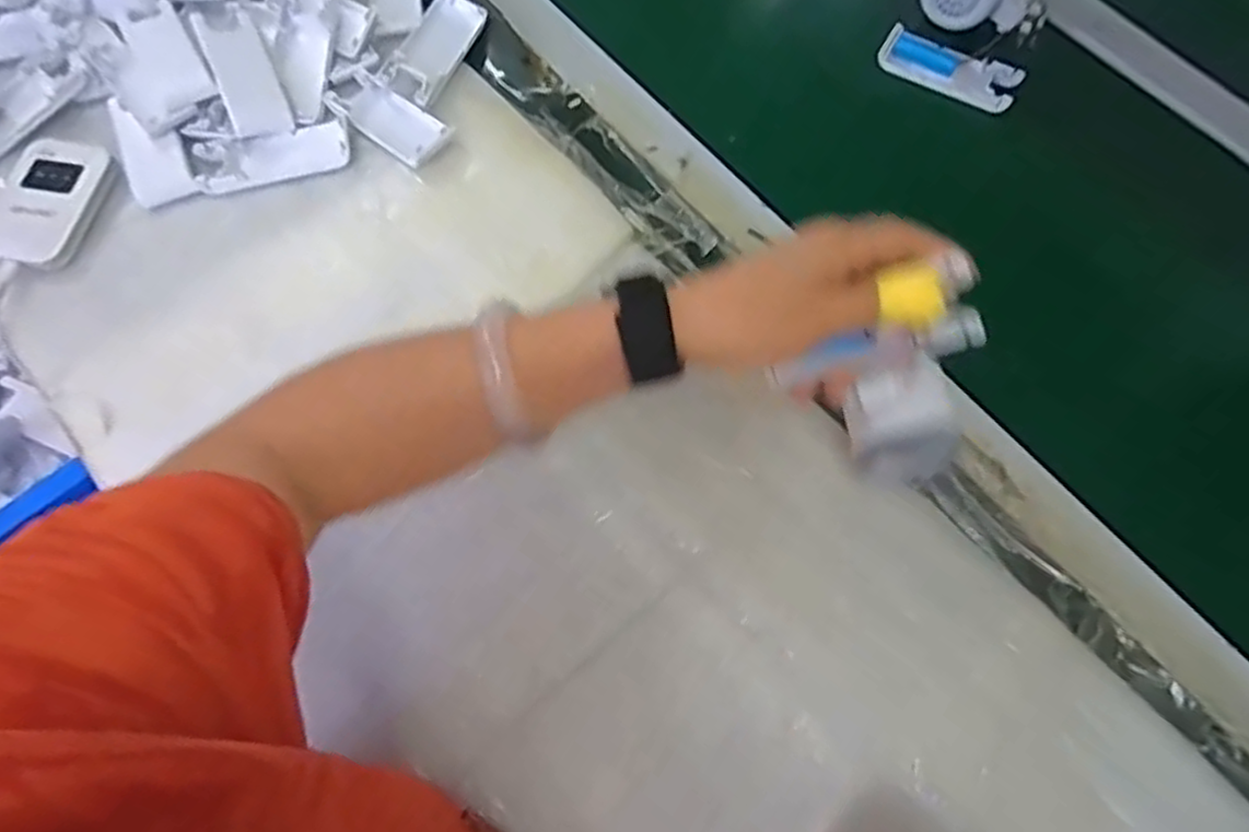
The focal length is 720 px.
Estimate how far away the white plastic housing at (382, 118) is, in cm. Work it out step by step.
Opposite edges: (331, 92), (429, 159)
Actual size: about 8.2 cm
Size in the image = sqrt((429 - 331)^2 + (159 - 92)^2) = 119 px
Distance = focal length * actual size / size in the image = 720 * 8.2 / 119 = 49.6 cm
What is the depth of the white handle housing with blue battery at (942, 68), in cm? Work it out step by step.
Opposite edges: (880, 47), (1014, 98)
Actual size: about 10.9 cm
Size in the image = sqrt((1014 - 880)^2 + (98 - 47)^2) = 143 px
Distance = focal length * actual size / size in the image = 720 * 10.9 / 143 = 54.9 cm
